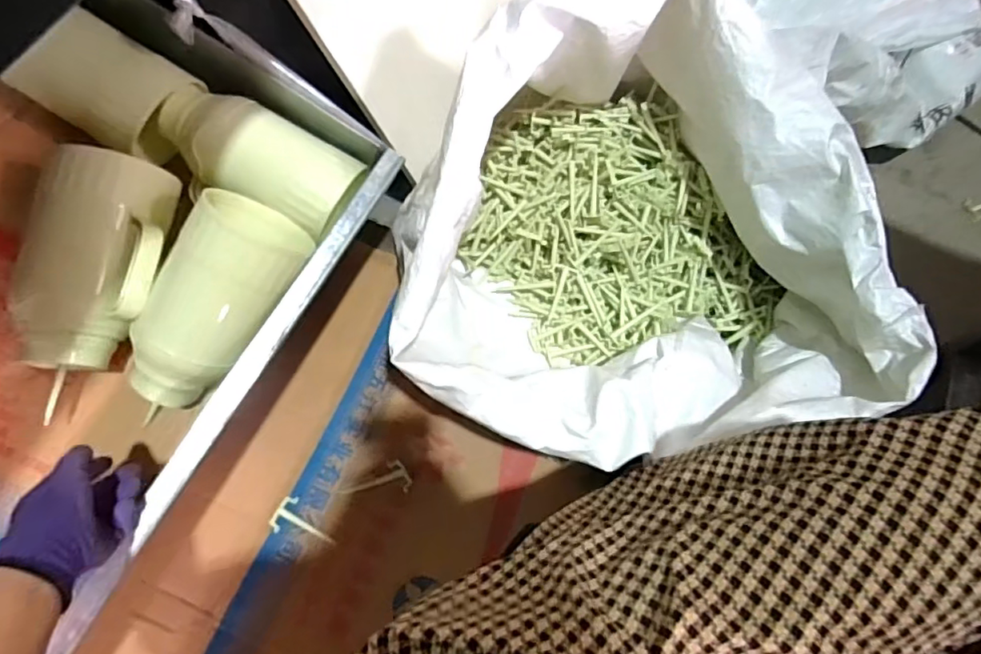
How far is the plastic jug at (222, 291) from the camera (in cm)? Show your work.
Edge pixels: (282, 214), (148, 422)
Physical span ≈ 29.8 cm
Span in the image = √((282 − 148)² + (422 − 214)²) = 247 px
Focal length ≈ 560 px
Distance = focal length × physical span ÷ span in the image = 560 × 29.8 ÷ 247 = 67.6 cm
